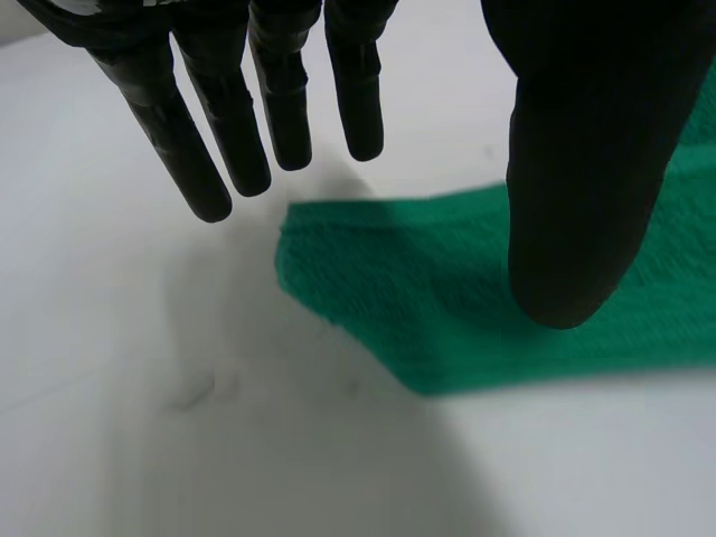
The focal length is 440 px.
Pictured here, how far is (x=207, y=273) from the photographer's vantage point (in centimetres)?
18.4

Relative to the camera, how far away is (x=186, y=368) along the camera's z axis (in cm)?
15.4

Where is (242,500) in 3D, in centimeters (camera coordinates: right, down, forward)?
(-3.2, 6.4, 12.1)

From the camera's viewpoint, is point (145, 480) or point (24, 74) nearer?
point (145, 480)

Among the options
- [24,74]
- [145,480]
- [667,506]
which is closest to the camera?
[667,506]

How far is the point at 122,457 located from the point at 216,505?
3.9cm

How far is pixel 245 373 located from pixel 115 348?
5.9 cm

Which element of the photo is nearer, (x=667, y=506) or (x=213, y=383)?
(x=667, y=506)

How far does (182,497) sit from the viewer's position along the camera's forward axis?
0.410 feet

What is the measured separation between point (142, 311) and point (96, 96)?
292mm

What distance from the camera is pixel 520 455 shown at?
0.390ft

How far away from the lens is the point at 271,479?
4.87 inches

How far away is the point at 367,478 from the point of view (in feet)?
0.394

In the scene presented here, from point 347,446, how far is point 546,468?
2.14 inches

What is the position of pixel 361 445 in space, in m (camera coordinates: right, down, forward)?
(0.001, 0.050, 0.126)

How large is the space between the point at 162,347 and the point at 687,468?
6.56 inches

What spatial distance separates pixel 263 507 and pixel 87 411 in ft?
0.251

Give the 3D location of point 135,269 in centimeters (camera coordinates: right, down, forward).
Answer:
(-10.0, -0.1, 19.6)

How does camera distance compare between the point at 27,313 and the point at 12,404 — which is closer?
the point at 12,404

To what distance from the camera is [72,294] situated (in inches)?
7.70

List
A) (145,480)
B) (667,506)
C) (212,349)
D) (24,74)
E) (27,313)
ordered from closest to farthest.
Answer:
1. (667,506)
2. (145,480)
3. (212,349)
4. (27,313)
5. (24,74)

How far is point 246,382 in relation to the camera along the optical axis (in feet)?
0.478

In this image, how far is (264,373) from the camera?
14.7 centimetres
